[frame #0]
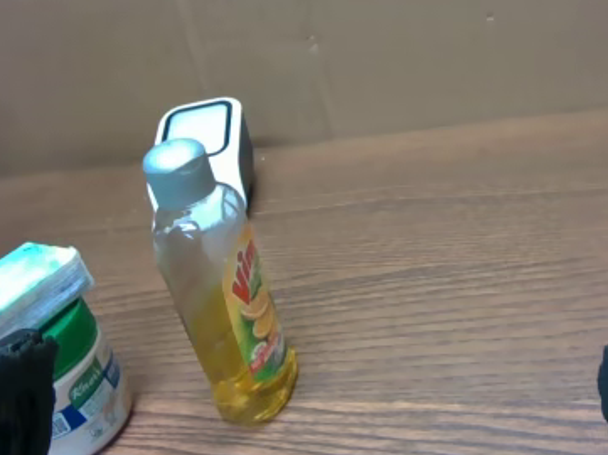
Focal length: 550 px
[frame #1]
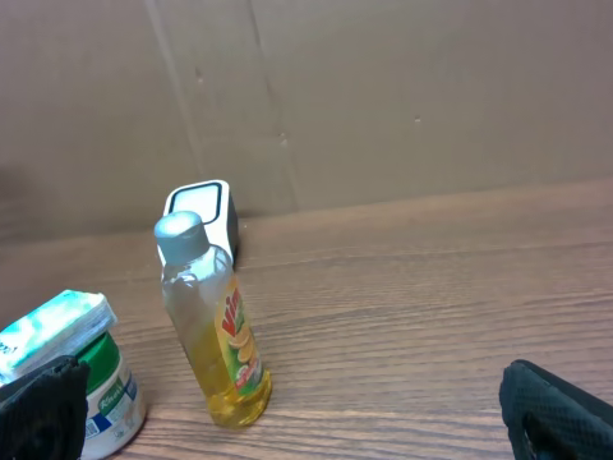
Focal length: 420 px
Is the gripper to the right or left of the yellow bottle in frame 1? Right
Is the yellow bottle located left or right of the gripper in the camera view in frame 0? Left
